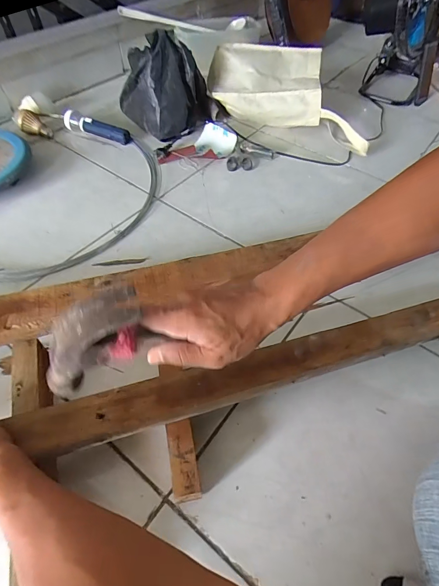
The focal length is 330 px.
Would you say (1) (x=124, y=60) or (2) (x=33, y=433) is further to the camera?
(1) (x=124, y=60)

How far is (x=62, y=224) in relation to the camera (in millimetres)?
679

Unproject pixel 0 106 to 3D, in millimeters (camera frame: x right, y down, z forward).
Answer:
(-564, -480, 860)

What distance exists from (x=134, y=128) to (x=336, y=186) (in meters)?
0.559

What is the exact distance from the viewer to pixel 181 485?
0.360 meters

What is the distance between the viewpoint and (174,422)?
15.69 inches

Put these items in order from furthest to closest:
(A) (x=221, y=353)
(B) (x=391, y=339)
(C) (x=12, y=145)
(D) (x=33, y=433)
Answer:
(C) (x=12, y=145) > (B) (x=391, y=339) > (D) (x=33, y=433) > (A) (x=221, y=353)

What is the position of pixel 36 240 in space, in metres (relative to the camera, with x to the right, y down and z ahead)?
(-0.355, -0.102, 0.647)

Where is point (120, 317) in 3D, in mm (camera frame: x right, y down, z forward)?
(-73, 18, 247)

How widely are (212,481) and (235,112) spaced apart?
0.879m

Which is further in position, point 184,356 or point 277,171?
point 277,171

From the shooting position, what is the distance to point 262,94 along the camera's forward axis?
0.849m

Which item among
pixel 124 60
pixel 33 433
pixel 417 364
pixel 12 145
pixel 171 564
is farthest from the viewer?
pixel 124 60

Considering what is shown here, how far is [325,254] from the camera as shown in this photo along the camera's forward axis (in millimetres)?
306

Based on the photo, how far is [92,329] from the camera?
244 millimetres

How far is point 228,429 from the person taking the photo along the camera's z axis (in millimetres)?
447

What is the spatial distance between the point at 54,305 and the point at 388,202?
1.343ft

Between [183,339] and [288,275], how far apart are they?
11.5 centimetres

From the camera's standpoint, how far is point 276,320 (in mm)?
312

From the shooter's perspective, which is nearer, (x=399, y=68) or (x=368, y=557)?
(x=368, y=557)

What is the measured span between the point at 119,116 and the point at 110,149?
132mm

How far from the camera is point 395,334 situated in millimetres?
461

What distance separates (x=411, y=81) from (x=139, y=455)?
1.369 metres
